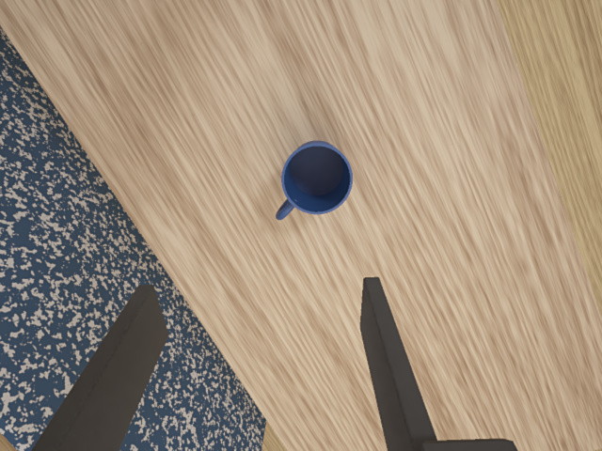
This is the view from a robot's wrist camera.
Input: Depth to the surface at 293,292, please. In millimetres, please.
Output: 530 millimetres
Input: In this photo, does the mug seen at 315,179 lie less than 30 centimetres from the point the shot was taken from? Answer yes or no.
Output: No
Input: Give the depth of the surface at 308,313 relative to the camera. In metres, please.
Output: 0.539 metres
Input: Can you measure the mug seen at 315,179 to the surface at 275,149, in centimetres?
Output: 7.1 centimetres
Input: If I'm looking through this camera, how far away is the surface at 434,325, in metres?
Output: 0.536 metres
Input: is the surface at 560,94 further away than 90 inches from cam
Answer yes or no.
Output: No
